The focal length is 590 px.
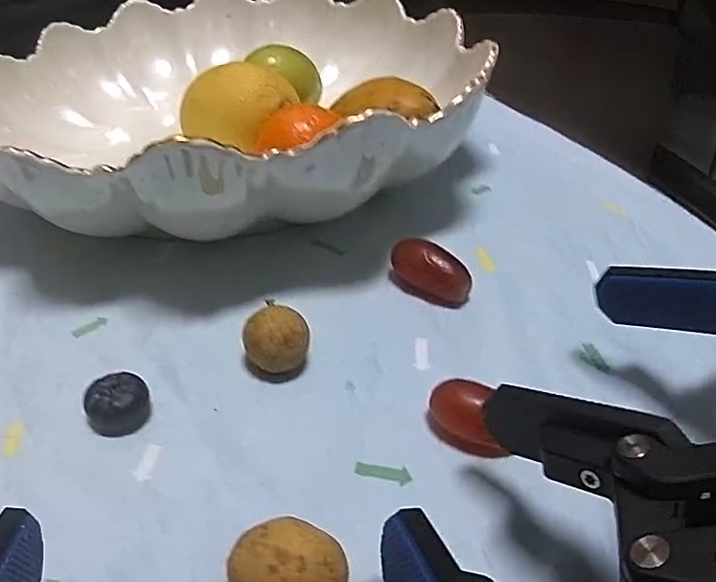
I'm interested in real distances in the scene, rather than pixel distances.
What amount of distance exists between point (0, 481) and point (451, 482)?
134 mm

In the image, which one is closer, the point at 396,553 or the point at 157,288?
the point at 396,553

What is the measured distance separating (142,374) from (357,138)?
107 millimetres

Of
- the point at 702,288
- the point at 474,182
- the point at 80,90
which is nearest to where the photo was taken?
the point at 702,288

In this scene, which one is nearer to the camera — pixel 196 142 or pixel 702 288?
pixel 702 288

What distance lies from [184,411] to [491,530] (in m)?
0.099

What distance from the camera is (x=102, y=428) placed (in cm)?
16.4

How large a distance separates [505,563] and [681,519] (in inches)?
2.44

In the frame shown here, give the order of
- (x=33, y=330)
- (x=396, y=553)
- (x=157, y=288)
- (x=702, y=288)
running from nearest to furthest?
1. (x=396, y=553)
2. (x=702, y=288)
3. (x=33, y=330)
4. (x=157, y=288)

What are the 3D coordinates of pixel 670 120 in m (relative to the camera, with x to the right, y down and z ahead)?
(0.884, -0.479, 1.420)

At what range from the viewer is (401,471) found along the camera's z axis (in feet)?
0.531

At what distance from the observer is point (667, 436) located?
105 mm

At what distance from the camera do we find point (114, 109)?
345 millimetres

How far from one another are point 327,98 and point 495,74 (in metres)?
0.680

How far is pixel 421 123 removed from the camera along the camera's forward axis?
21.7 centimetres

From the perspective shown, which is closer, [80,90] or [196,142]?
[196,142]

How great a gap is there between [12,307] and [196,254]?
0.081 meters

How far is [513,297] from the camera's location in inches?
8.88

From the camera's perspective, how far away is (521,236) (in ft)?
0.849

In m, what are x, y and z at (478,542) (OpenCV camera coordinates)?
(0.035, 0.064, 0.145)

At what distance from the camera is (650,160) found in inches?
52.63

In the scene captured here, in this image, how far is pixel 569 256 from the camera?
249 mm

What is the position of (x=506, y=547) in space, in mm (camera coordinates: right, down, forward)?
(42, 65, 143)
